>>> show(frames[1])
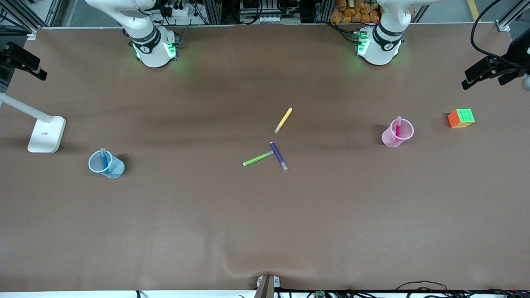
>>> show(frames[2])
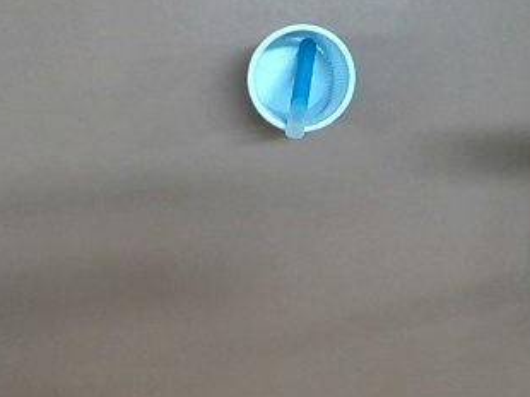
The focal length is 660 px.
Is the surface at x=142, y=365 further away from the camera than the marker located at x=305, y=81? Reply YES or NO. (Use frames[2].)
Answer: YES
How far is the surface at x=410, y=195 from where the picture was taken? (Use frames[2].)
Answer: 68.0 cm
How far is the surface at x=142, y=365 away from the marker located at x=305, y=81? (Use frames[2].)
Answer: 34.4 cm
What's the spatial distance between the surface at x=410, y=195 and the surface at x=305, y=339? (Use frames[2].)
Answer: 18.5 cm
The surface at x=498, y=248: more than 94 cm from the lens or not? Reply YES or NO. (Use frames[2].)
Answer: NO
